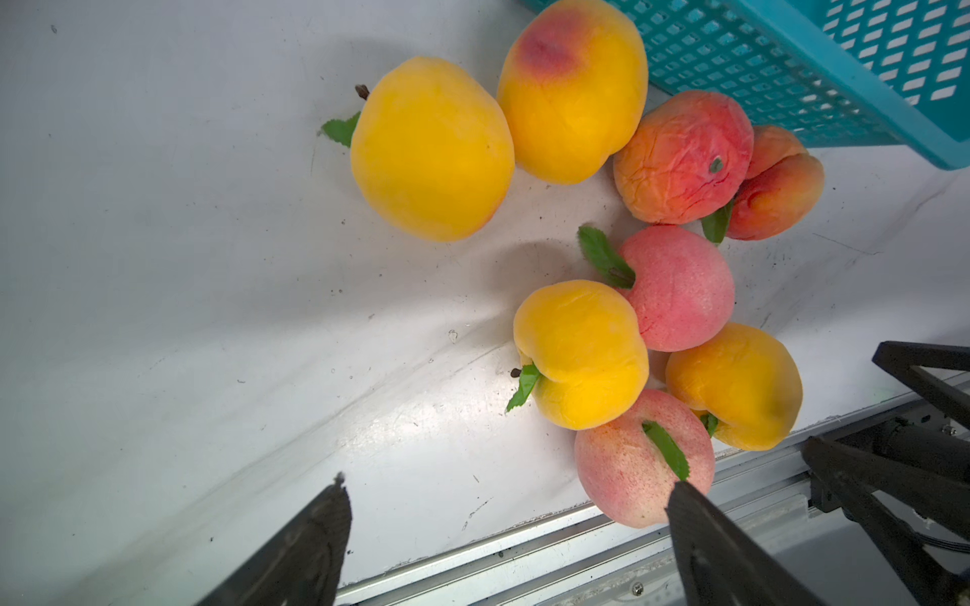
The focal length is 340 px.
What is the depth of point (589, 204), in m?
0.233
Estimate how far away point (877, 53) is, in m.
0.225
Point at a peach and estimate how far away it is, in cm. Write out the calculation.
Position in the image: (628, 478)
Edge pixels: (589, 497), (703, 425)
Span in the image = √((703 − 589)² + (497 − 425)²) = 135 px
True span ≈ 7.7 cm
Depth = focal length × true span / span in the image = 340 × 7.7 / 135 = 19.4 cm
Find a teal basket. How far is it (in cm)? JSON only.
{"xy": [854, 72], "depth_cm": 14.9}
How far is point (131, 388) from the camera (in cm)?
17.3
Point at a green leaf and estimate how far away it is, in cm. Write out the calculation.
Position in the image: (601, 255)
Edge pixels: (580, 227), (628, 288)
Span in the image = √((628 − 580)² + (288 − 227)²) = 78 px
True span ≈ 5.2 cm
Depth = focal length × true span / span in the image = 340 × 5.2 / 78 = 22.7 cm
